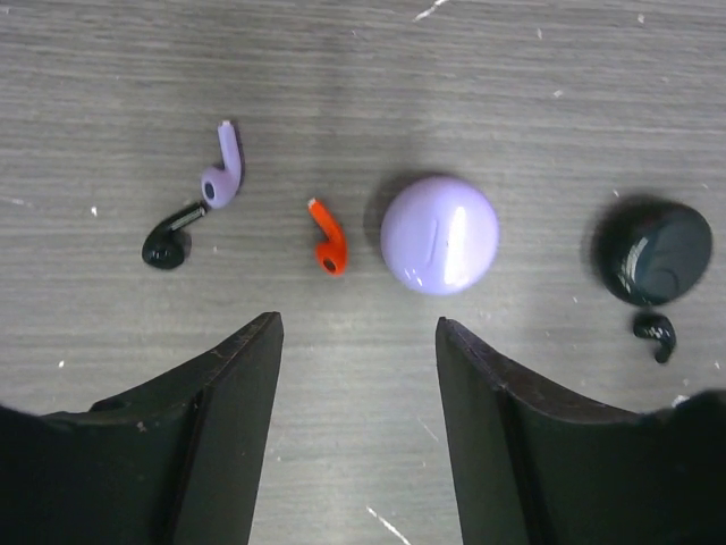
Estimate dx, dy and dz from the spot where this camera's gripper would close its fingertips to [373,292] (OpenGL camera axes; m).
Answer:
(0.007, 0.009, -0.053)

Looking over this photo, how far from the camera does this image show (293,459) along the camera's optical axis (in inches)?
8.91

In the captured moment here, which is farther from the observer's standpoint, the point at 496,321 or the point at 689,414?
the point at 496,321

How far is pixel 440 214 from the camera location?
0.565ft

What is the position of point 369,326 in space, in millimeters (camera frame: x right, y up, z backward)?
(3, -24, -207)

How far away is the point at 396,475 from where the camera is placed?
237 mm

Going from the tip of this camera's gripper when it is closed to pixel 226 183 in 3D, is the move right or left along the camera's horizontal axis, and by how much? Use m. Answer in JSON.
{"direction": "left", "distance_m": 0.050}

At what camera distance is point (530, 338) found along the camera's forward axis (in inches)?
8.64

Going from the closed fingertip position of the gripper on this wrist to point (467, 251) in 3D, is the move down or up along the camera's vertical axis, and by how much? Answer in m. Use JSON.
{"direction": "up", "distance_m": 0.026}

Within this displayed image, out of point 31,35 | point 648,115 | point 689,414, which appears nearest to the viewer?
point 689,414

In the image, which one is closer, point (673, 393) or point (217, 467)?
point (217, 467)

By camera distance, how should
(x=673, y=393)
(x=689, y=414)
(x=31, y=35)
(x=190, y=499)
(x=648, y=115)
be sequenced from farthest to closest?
1. (x=673, y=393)
2. (x=648, y=115)
3. (x=31, y=35)
4. (x=190, y=499)
5. (x=689, y=414)

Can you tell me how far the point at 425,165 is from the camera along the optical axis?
0.612 ft

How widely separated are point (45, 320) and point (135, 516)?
0.165 meters

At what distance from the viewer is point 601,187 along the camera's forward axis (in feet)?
0.651

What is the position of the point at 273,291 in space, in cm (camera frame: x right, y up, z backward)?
(-3.9, -0.7, -19.7)

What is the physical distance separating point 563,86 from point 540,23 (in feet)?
0.087

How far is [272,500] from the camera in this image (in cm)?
23.3

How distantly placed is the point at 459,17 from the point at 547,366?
0.166 metres

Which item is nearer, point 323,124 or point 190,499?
point 190,499

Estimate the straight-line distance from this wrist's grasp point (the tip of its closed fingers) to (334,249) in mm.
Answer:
45

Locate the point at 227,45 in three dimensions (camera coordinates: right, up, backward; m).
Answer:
(-0.051, 0.085, -0.164)

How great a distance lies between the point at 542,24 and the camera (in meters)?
0.174

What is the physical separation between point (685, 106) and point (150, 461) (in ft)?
0.772

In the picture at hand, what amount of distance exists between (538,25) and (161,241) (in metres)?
0.172

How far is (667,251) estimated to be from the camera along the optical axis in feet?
0.624

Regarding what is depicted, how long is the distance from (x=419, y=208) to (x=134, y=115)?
0.114 m
